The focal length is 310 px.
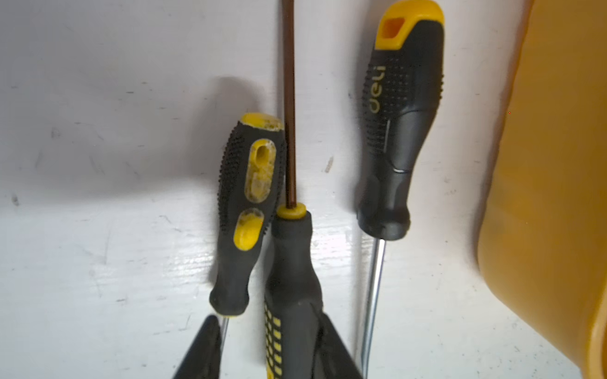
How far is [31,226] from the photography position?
11.4cm

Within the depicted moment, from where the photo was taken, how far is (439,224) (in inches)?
7.29

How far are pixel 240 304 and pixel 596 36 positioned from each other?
6.78 inches

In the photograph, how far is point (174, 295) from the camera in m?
0.14

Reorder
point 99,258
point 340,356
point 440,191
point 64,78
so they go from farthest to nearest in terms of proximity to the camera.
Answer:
point 440,191 > point 99,258 > point 64,78 > point 340,356

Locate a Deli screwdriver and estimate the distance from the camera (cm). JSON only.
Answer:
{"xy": [399, 120], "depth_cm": 12.8}

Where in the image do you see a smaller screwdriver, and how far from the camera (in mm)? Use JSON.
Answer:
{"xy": [244, 205], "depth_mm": 118}

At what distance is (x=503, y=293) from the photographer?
0.586ft

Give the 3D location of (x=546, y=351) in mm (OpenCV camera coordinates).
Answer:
(165, 102, 253)

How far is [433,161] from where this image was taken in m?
0.17

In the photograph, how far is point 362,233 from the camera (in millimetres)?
169

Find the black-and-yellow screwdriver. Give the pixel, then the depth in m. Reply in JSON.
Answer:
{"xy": [290, 272], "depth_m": 0.139}

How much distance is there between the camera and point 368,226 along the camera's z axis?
0.490ft

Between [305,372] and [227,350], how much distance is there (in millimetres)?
42

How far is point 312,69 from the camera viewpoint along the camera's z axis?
13.4cm

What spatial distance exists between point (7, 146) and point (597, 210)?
21.7cm

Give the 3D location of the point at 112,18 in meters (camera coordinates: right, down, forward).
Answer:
(-0.071, -0.060, 0.102)

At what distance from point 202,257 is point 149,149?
0.05m

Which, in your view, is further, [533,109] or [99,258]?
[533,109]

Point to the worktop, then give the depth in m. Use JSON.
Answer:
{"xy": [15, 263], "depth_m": 0.116}

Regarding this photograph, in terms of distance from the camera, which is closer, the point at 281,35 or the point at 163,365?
the point at 281,35
